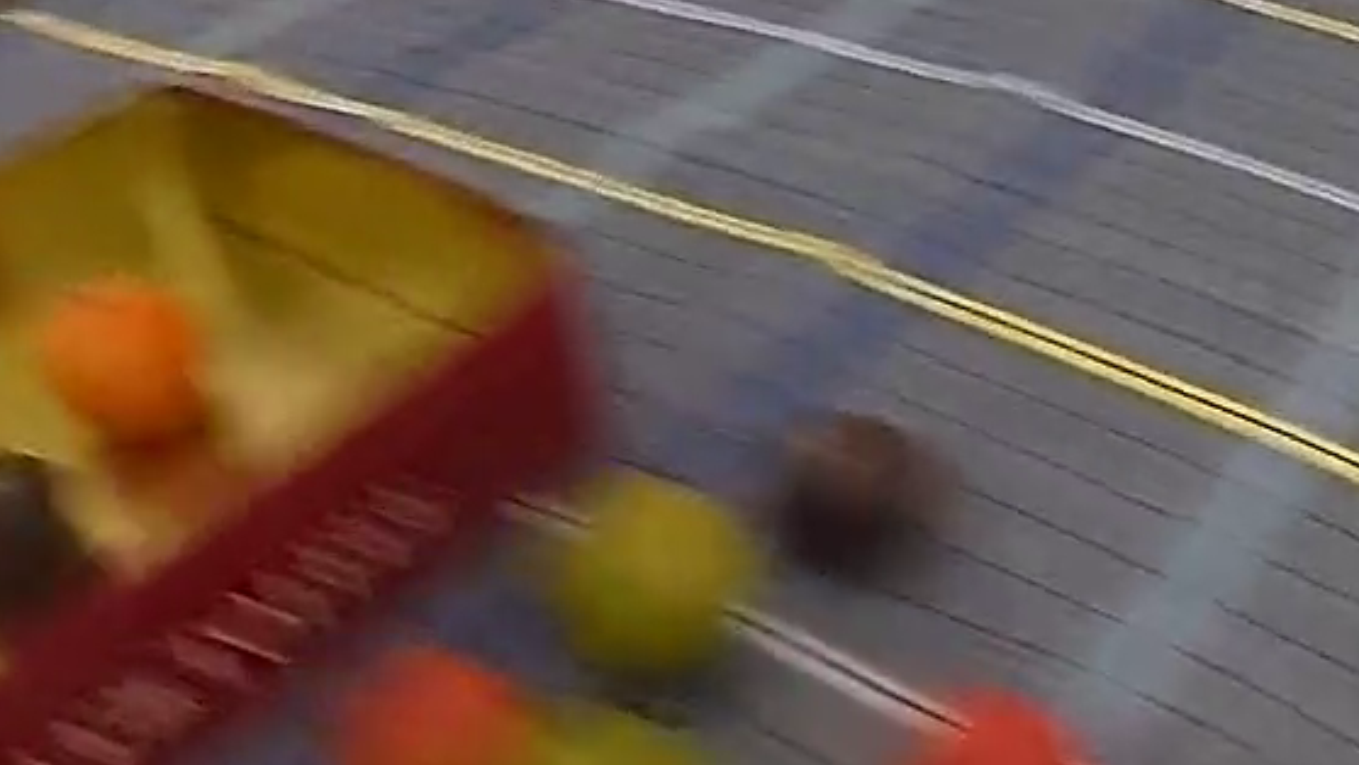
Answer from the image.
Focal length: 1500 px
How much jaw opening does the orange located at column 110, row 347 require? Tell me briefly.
Probably around 39 mm.
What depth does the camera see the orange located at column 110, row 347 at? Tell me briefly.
348 mm or so.
